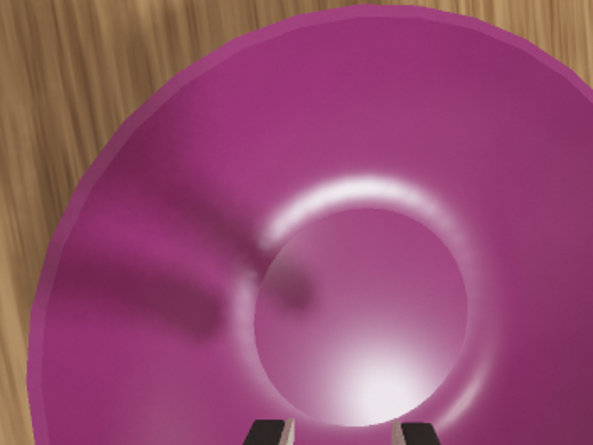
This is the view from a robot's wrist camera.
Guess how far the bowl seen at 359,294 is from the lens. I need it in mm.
165 mm.
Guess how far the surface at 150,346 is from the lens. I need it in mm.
142 mm.
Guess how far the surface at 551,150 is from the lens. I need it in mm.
144 mm.
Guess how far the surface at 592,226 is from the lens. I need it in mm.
149 mm.
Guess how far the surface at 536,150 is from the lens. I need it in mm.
147 mm.
